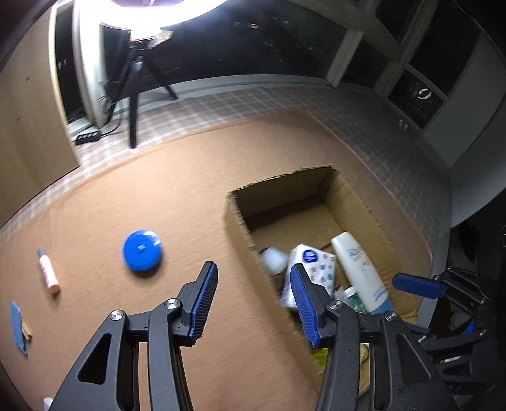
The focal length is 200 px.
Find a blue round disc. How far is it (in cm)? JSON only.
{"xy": [142, 250], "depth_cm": 18.9}
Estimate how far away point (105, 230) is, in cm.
19.7
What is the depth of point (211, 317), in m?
0.18
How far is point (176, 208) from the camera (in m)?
0.24
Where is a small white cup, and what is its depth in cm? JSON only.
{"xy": [274, 260], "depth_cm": 20.4}
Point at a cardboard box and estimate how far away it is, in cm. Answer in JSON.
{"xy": [243, 240], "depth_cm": 18.1}
